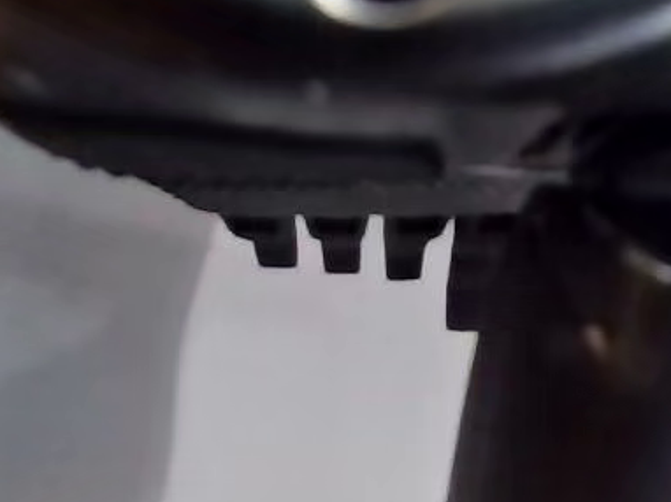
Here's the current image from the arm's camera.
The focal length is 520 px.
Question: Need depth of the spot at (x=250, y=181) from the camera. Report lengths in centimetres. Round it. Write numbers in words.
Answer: seven centimetres

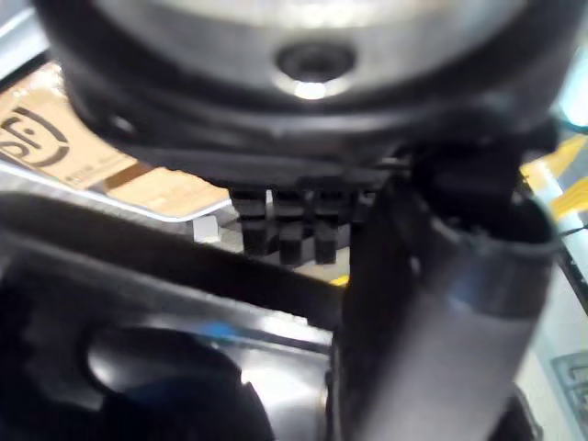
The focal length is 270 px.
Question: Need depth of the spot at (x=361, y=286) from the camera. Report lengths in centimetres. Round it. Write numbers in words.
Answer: six centimetres

